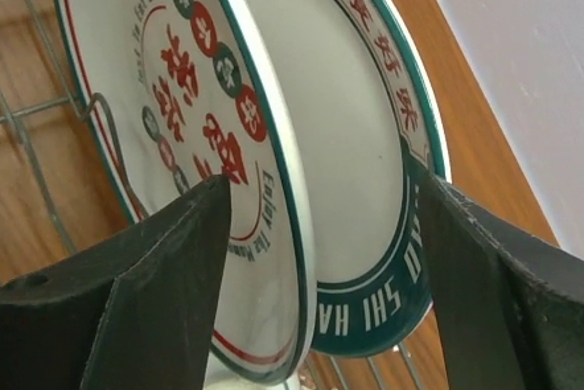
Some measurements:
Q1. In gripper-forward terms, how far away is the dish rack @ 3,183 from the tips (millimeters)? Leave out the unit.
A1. 62

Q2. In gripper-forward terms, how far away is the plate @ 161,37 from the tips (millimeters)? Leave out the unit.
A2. 55

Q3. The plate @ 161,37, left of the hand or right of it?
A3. left

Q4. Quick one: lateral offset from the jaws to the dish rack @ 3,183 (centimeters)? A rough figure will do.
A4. 16 to the left

